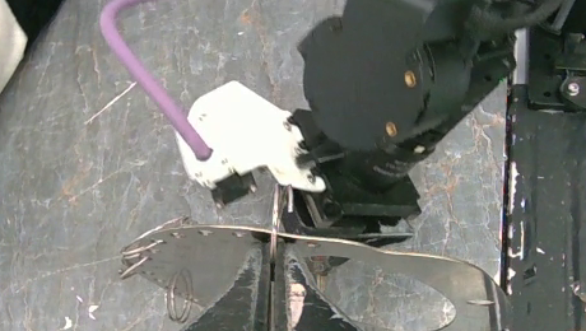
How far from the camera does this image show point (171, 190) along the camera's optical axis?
1.674 feet

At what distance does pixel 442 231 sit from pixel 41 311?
354 millimetres

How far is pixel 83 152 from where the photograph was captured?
553mm

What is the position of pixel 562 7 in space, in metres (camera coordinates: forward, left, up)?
(0.246, -0.118, 0.070)

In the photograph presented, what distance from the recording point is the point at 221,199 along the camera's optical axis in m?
0.295

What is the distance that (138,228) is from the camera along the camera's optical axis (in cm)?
49.8

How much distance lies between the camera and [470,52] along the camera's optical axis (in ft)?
0.773

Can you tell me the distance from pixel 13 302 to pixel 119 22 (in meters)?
0.327

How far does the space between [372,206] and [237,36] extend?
32.8 cm

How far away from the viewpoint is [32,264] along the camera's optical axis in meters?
0.503

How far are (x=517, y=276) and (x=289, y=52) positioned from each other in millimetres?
299

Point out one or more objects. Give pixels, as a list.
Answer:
- keyring [394,285]

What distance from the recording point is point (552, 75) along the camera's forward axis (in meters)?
0.474

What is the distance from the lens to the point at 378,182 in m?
0.312

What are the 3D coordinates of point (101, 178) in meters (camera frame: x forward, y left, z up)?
(0.533, 0.188, -0.013)

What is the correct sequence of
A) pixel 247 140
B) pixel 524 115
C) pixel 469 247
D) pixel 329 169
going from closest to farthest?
pixel 247 140 → pixel 329 169 → pixel 469 247 → pixel 524 115

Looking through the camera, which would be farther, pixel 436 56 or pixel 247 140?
pixel 247 140

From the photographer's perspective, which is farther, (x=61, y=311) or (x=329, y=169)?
(x=61, y=311)
